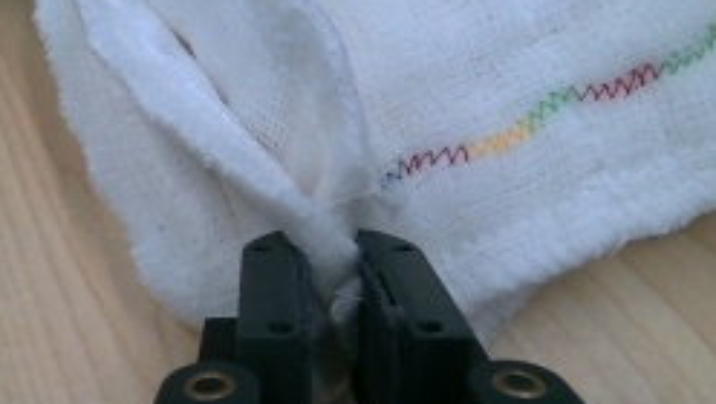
Looking at this photo, would you say the cloth @ (x=535, y=53) is nearer to the camera than the surface at (x=342, y=318)? Write 1 for yes and 0 for no.
=> 0
camera to the surface at (x=463, y=88) distance pls
Tell me briefly.
=> Looks like 108 millimeters.
Guess how far the surface at (x=365, y=56) is from the lens. Tell me briefly.
=> Close to 108 millimeters.
Guess how far the surface at (x=203, y=243) is from the lens. Tell me briefly.
=> 93 millimeters or so.
please estimate depth for the surface at (x=394, y=229)
Tell me briefly.
=> I'd estimate 98 millimeters.
what is distance of the surface at (x=336, y=255) to the camera
Tell me briefly.
=> About 88 millimeters.
